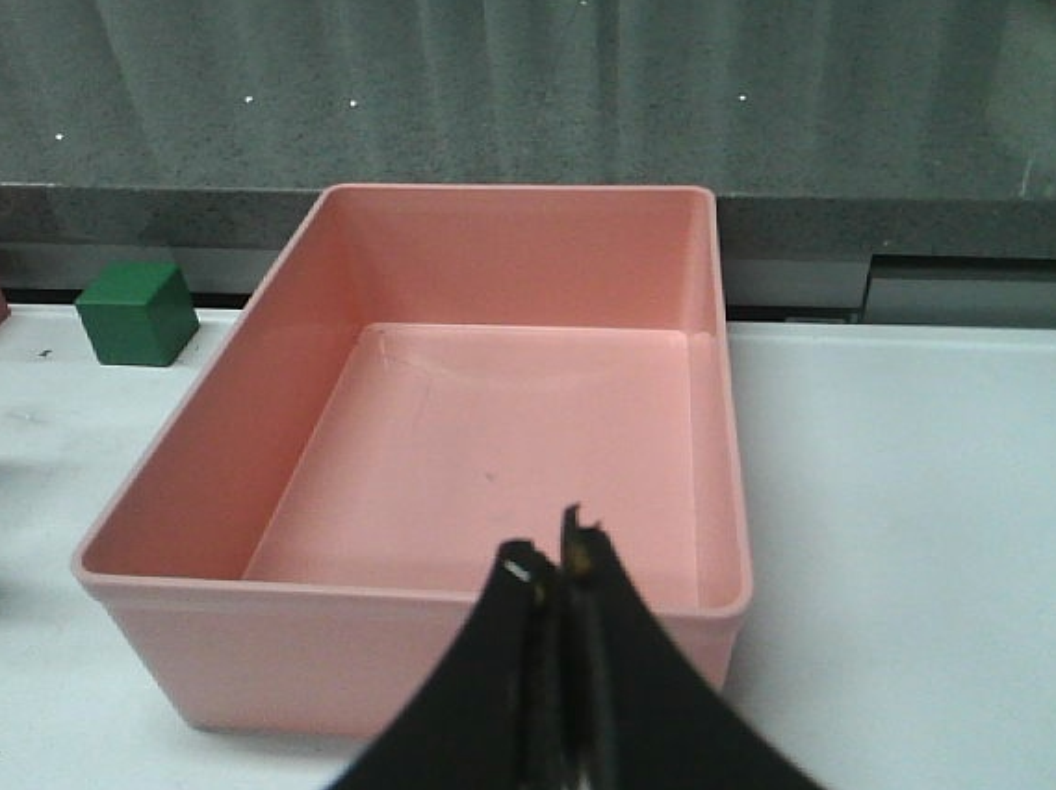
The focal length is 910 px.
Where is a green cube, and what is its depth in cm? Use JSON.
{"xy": [140, 318], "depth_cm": 57.4}
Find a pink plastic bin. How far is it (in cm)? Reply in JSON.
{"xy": [457, 364], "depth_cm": 57.8}
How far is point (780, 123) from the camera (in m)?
0.648
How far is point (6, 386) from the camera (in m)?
0.585
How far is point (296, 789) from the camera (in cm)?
36.3
